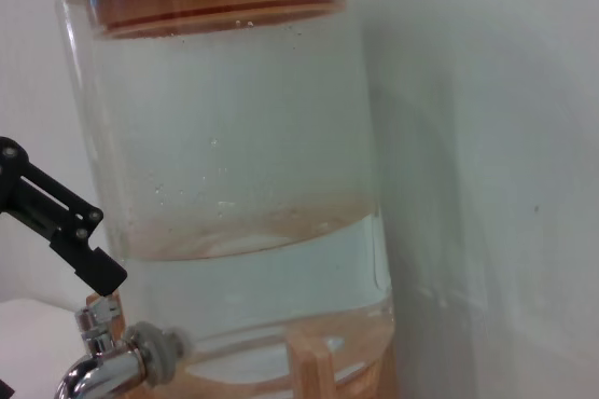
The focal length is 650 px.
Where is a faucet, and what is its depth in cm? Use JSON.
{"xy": [115, 366], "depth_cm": 31.3}
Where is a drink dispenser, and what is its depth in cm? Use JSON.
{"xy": [213, 40], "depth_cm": 29.1}
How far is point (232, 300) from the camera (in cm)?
31.4
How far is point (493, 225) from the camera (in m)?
0.411
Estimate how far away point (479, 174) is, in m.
0.408
